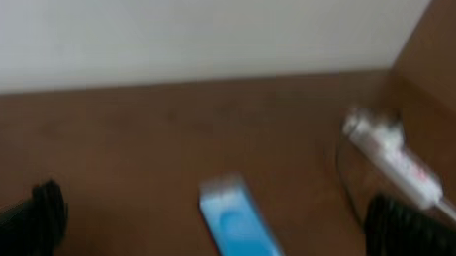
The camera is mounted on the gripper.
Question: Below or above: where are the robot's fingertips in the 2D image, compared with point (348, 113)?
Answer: The robot's fingertips appear below point (348, 113) in the 2D image.

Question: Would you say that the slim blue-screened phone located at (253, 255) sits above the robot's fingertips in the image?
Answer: No.

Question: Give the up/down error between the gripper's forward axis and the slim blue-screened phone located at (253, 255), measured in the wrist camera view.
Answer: Move 0.281 m down.

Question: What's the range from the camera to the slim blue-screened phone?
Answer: Looks like 0.398 m.

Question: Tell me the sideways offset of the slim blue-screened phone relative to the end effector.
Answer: 0.048 m right or so.

